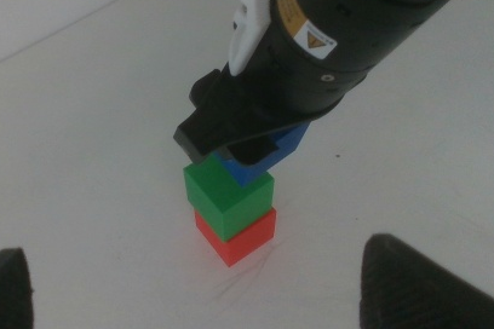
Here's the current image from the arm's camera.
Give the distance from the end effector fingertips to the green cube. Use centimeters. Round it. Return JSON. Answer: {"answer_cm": 28}
